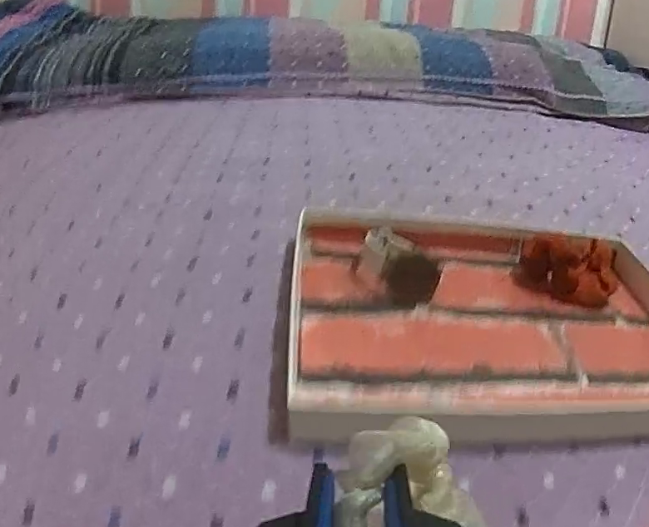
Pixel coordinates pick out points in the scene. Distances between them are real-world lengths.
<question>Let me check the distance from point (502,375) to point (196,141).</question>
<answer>~23.0 inches.</answer>
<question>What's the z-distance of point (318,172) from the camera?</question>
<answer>~25.0 inches.</answer>
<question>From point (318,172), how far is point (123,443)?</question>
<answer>~17.3 inches.</answer>
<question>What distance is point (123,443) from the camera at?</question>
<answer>~10.5 inches.</answer>
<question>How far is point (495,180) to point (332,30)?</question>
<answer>~25.3 inches.</answer>
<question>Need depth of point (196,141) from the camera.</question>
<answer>~29.5 inches.</answer>
